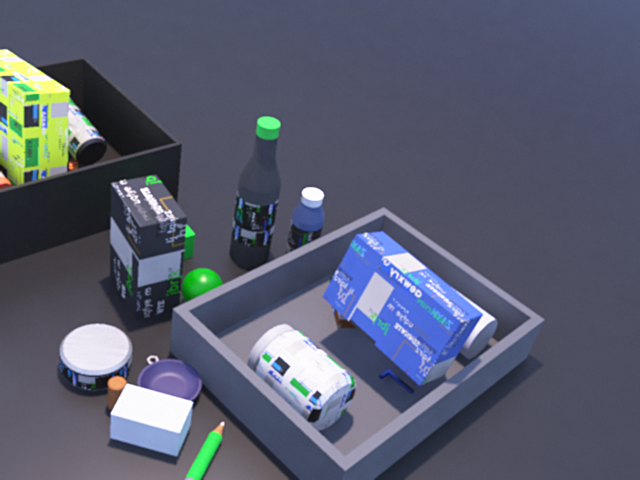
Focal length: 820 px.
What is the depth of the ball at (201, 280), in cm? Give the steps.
Physical size: about 5.1 cm
Edges: (181, 290), (215, 274)
Apparent size = sqrt((215 - 181)^2 + (290 - 274)^2) = 38 px
Distance from the camera = focal length * physical size / apparent size = 820 * 5.1 / 38 = 110.1 cm
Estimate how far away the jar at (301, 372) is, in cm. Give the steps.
Physical size: about 13.4 cm
Edges: (262, 336), (343, 411)
Apparent size = sqrt((343 - 262)^2 + (411 - 336)^2) = 110 px
Distance from the camera = focal length * physical size / apparent size = 820 * 13.4 / 110 = 99.9 cm
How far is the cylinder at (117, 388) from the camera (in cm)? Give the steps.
Physical size: about 3.1 cm
Edges: (117, 377), (117, 403)
Apparent size = 403 - 377 = 26 px
Distance from the camera = focal length * physical size / apparent size = 820 * 3.1 / 26 = 97.8 cm
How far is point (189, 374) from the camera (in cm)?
101.6
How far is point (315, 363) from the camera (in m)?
0.964
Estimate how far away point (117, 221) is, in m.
1.063
